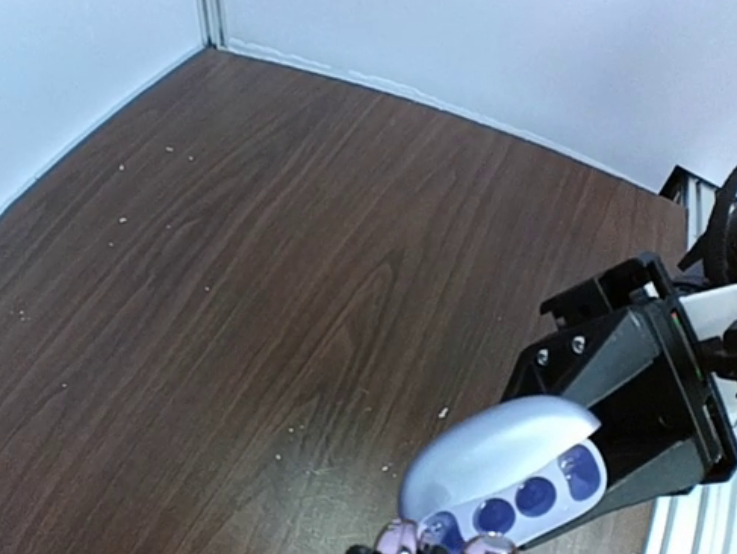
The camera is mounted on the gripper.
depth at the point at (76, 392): 36 cm
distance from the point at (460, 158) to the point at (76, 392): 45 cm
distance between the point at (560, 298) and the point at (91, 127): 60 cm
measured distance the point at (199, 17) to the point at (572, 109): 56 cm
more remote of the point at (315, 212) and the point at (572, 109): the point at (572, 109)
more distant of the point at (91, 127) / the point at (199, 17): the point at (199, 17)
